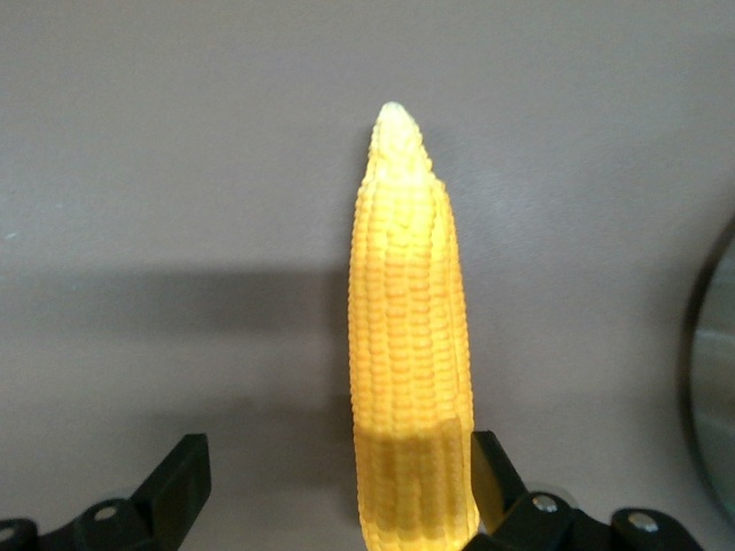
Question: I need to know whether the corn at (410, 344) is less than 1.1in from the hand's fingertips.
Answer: nope

